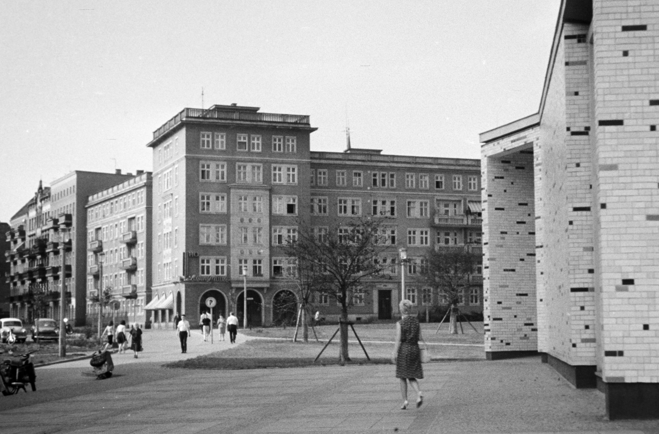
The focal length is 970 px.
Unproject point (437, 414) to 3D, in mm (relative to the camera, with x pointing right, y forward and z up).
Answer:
(1690, 15124, -3089)

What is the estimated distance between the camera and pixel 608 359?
1311 cm

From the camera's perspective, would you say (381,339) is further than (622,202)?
Yes

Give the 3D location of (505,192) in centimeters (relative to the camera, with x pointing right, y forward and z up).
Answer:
(542, 2972, 77)

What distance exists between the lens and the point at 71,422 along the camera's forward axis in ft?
54.4

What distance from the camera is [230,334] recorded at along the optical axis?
54136mm

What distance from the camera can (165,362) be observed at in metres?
36.9

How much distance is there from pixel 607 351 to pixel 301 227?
141 feet

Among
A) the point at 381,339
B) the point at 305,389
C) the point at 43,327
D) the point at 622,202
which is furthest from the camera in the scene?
the point at 43,327

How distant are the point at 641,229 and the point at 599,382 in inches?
186

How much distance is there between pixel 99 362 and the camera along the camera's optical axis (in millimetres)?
28454

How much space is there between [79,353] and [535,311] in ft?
83.8

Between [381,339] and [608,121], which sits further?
[381,339]

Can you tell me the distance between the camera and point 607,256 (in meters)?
13.3

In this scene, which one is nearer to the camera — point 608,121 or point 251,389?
point 608,121

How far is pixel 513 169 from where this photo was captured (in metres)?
29.8

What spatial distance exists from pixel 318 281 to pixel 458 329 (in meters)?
34.8

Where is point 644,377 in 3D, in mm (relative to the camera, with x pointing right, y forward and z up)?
(4265, 13001, -2174)

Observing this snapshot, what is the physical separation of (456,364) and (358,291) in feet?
25.4

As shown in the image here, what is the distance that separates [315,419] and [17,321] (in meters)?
61.0

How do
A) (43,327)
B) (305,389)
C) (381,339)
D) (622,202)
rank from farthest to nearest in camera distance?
(43,327)
(381,339)
(305,389)
(622,202)

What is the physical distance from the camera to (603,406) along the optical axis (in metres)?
15.1

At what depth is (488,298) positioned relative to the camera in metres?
29.5
